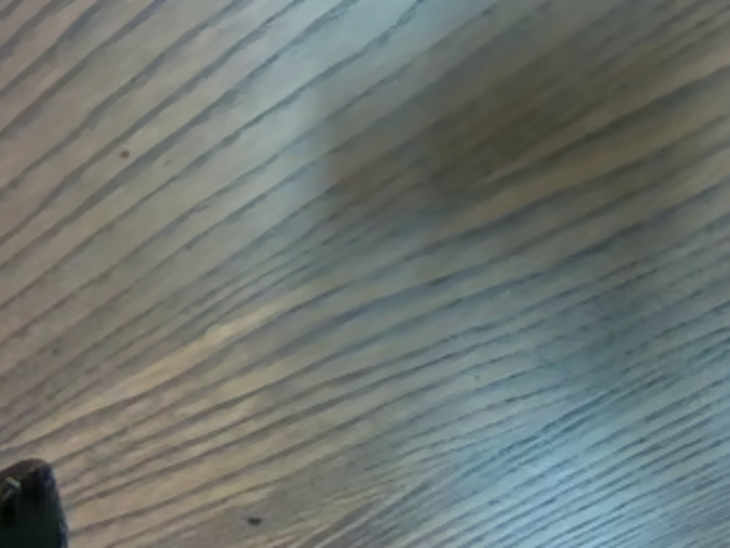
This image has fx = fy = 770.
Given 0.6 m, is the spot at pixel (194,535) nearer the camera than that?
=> yes
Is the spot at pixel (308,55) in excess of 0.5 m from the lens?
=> no
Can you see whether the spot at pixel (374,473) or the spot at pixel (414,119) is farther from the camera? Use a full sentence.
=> Between the spot at pixel (374,473) and the spot at pixel (414,119), the greater distance from the camera belongs to the spot at pixel (374,473).
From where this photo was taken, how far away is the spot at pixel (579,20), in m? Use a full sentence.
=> The distance between the lens and the spot at pixel (579,20) is 0.186 m.
